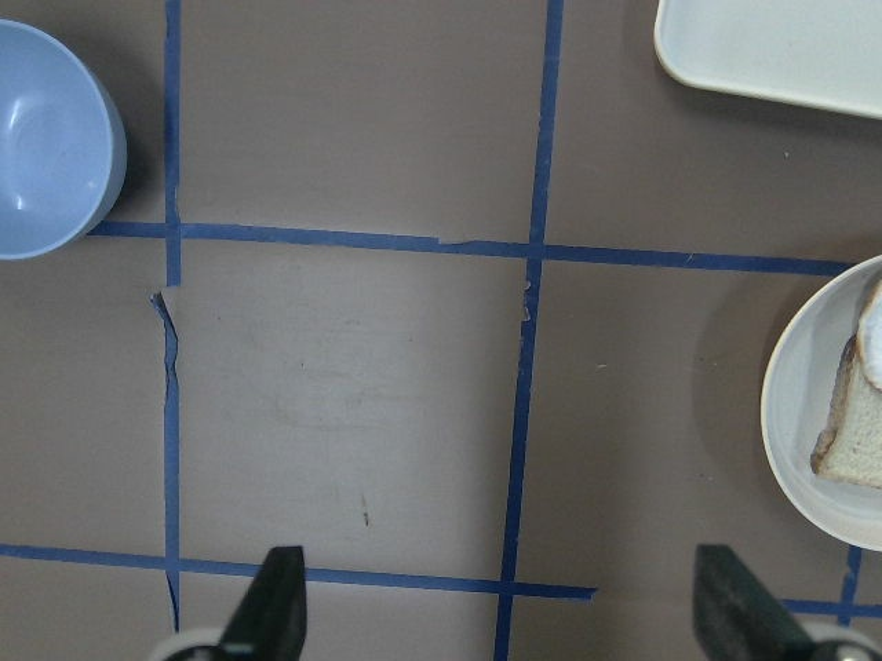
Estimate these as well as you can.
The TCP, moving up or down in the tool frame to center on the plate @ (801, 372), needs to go 2 mm up.
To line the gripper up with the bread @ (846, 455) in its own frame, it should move 248 mm to the right and 51 mm down.
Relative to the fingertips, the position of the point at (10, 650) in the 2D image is lower.
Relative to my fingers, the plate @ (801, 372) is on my right.
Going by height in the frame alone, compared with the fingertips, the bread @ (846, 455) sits higher.
